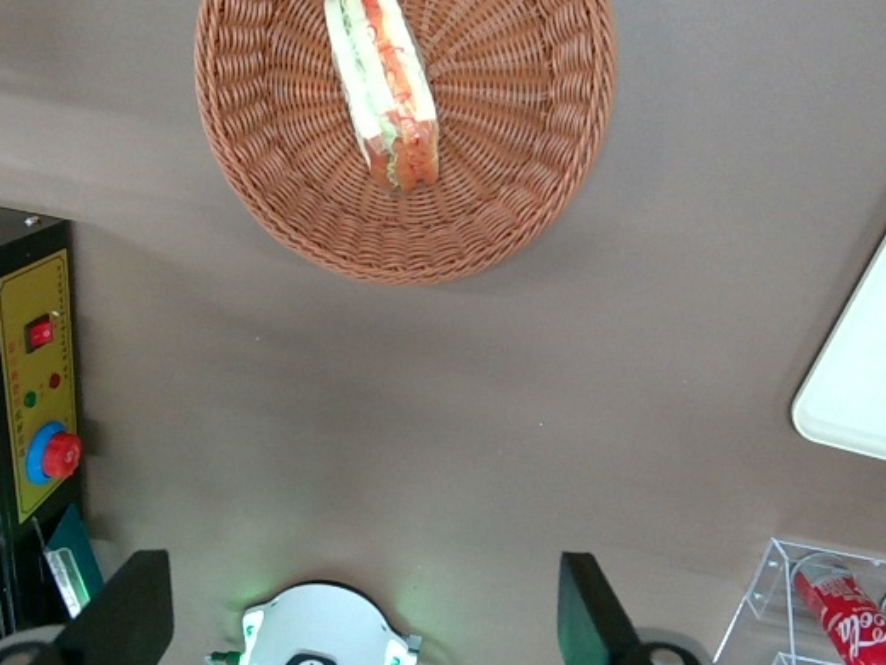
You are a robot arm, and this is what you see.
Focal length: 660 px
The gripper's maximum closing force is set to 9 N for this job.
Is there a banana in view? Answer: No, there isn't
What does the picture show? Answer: A wrapped sandwich lies in a round woven basket on a grey surface, with a control box with a red button at the left, a white tray at the right, and a red can in a clear holder at the lower right.
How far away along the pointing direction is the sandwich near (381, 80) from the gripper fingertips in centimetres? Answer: 27.9
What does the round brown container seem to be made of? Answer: Woven wicker
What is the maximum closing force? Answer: The maximum closing force is 9 N.
